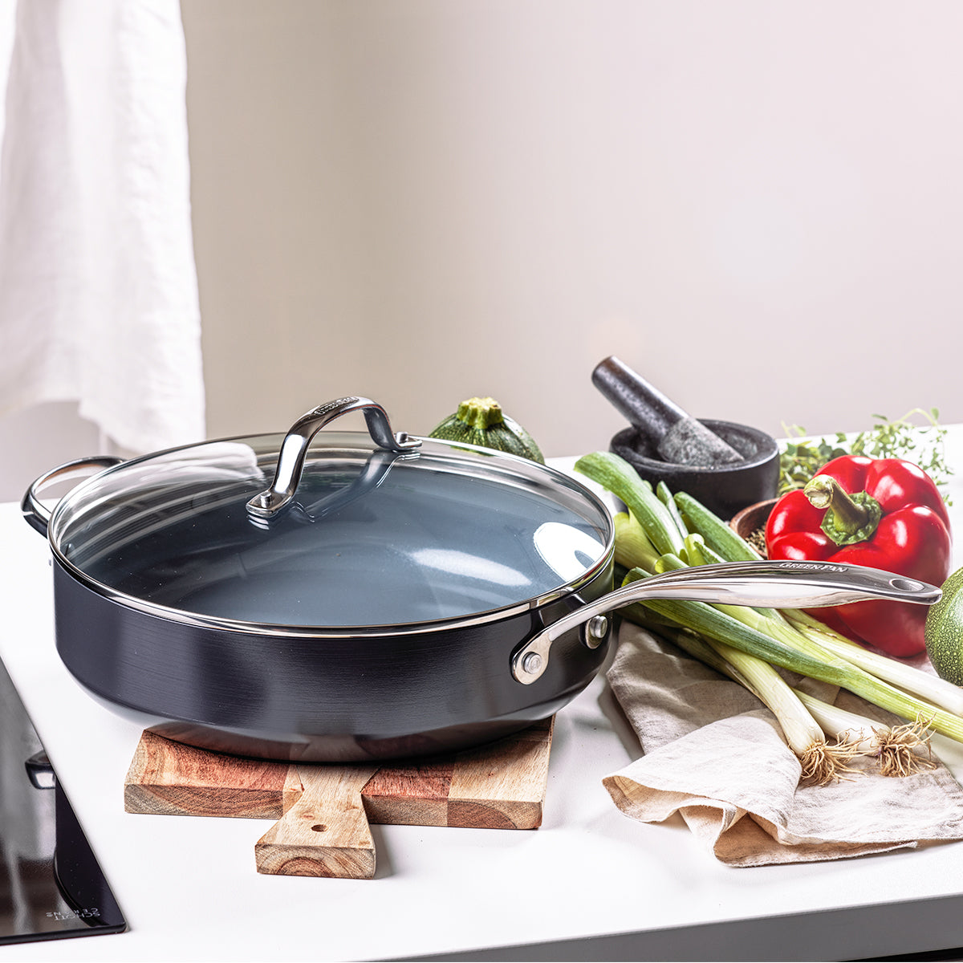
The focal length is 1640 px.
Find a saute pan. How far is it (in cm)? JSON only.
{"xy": [353, 592], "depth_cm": 74.6}
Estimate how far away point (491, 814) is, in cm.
74.3
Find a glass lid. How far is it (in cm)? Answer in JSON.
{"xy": [331, 530], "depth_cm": 79.6}
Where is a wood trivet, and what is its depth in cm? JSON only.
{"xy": [343, 795], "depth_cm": 73.6}
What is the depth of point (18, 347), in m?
1.530
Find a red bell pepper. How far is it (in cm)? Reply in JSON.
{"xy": [870, 538], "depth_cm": 94.5}
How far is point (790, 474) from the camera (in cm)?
114.2
